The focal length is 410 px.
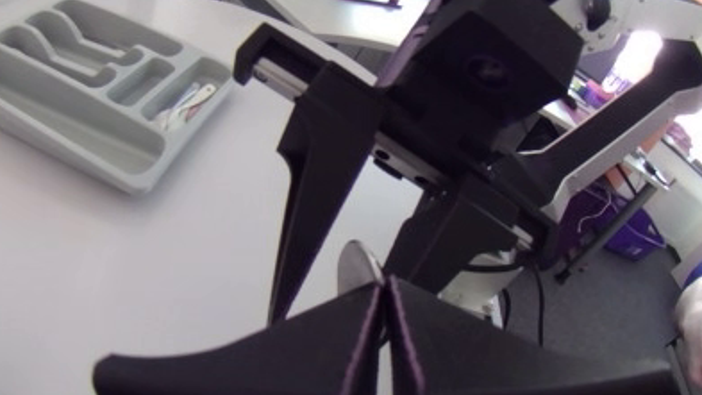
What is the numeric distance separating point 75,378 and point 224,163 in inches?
11.61

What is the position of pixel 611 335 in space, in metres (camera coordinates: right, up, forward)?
(1.330, -0.720, 1.690)

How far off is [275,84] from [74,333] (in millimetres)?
261

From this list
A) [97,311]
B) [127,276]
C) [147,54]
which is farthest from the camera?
[147,54]

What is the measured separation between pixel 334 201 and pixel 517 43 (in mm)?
79

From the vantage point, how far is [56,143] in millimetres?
324

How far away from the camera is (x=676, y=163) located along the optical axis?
2.349 metres

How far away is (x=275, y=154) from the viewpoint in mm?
511

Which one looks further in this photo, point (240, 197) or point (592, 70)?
point (592, 70)

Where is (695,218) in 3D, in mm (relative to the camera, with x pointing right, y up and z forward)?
(2988, -192, 2588)

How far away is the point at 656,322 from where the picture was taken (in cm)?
194.9

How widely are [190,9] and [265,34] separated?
0.729 metres

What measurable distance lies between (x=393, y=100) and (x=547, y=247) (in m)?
0.099

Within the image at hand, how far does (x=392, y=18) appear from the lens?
49.35 inches

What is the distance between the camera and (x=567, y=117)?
1.404m

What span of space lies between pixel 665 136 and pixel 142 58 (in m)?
3.076

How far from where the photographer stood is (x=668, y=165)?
2364 millimetres

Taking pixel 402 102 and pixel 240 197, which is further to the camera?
pixel 240 197

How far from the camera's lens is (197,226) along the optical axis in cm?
38.3

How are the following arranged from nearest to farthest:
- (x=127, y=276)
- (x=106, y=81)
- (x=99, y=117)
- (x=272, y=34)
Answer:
(x=272, y=34) → (x=127, y=276) → (x=99, y=117) → (x=106, y=81)

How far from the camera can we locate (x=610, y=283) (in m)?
2.029

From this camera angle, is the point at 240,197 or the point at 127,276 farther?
the point at 240,197

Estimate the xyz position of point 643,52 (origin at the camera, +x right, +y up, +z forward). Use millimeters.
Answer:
(1898, 962, 2023)
